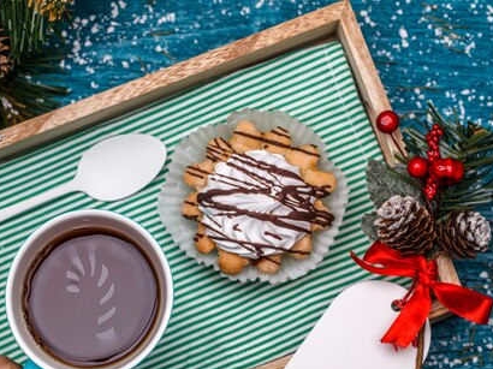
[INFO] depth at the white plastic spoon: 60 centimetres
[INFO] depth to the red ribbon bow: 57 centimetres
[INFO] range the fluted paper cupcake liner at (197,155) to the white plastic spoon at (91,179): 6 centimetres
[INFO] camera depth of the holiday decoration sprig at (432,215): 57 centimetres
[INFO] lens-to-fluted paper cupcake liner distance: 59 centimetres
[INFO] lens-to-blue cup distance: 52 centimetres
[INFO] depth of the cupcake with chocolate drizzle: 57 centimetres
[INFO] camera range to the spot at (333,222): 58 centimetres
